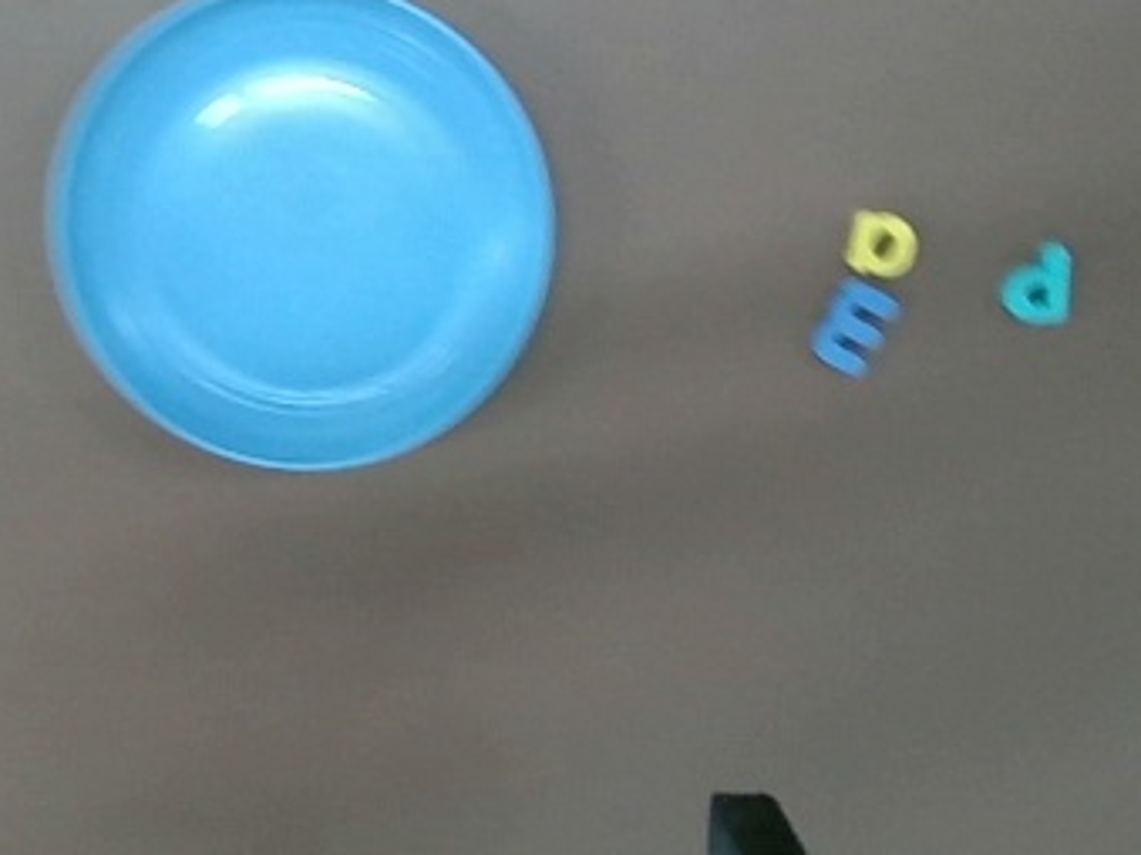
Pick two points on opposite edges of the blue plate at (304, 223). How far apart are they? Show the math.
Actual size ≈ 20.1 cm
Opposite edges: (48, 223), (557, 223)
Apparent size = 557 - 48 = 509 px
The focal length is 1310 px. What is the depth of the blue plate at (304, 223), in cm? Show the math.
Depth = focal length × actual size / apparent size = 1310 × 20.1 / 509 = 51.7 cm
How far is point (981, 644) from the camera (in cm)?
57.9
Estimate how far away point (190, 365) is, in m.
0.54
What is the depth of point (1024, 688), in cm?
58.3
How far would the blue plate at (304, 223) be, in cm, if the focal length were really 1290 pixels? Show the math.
Depth = focal length × actual size / apparent size = 1290 × 20.1 / 509 = 50.9 cm
